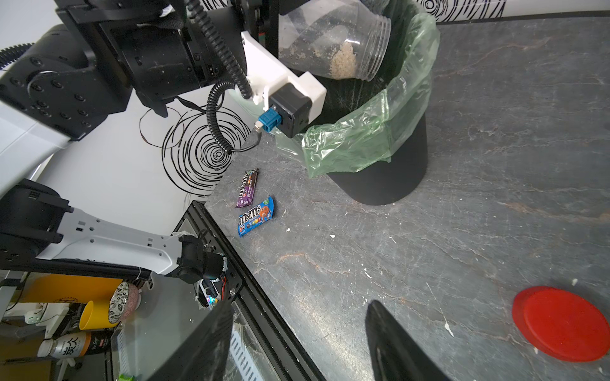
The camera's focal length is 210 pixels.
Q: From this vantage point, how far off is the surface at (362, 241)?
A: Approx. 40.7 cm
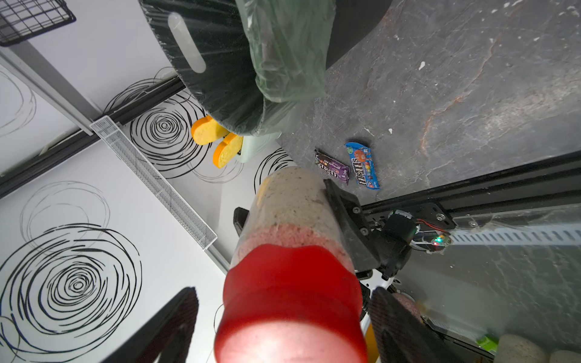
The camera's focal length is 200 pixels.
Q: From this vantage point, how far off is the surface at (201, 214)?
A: Approx. 66.7 cm
